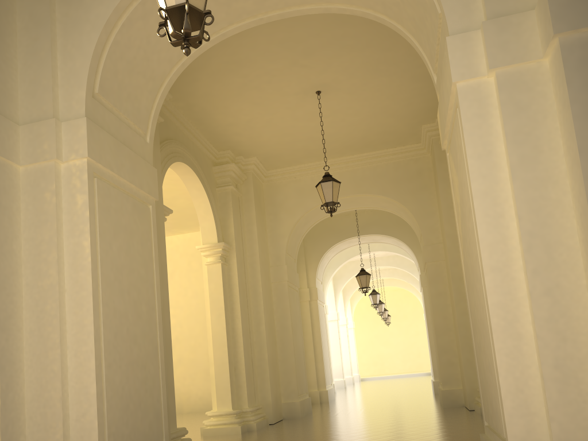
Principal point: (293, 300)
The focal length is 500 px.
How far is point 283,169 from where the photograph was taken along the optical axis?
1347 centimetres

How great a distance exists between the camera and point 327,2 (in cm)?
598

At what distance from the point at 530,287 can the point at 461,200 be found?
1301mm

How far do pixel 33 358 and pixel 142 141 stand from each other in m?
2.97

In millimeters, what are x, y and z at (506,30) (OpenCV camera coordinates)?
(1748, -2230, 4144)

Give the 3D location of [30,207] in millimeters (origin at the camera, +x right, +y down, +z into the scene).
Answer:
(-2648, -937, 5057)

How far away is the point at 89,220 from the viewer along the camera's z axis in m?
5.01

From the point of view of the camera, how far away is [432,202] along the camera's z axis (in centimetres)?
1269

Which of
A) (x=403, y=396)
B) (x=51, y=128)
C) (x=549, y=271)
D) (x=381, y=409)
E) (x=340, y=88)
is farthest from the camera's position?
(x=403, y=396)

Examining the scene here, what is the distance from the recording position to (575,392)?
3.77 metres

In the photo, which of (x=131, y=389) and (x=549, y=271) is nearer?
(x=549, y=271)

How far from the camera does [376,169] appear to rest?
1310 cm

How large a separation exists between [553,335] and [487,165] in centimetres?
149

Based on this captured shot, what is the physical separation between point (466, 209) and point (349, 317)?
2960 cm

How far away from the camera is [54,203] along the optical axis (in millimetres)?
4998

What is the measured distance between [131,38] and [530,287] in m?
4.92

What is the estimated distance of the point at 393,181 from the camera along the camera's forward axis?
13.0 m

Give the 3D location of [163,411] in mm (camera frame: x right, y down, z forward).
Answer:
(-1555, 1323, 6011)

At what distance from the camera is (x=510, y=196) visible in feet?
13.5

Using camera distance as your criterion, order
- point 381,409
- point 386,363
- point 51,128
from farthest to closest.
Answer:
point 386,363, point 381,409, point 51,128

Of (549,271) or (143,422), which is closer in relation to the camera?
(549,271)

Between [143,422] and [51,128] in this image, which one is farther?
[143,422]

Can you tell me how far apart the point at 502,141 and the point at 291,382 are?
9620 millimetres
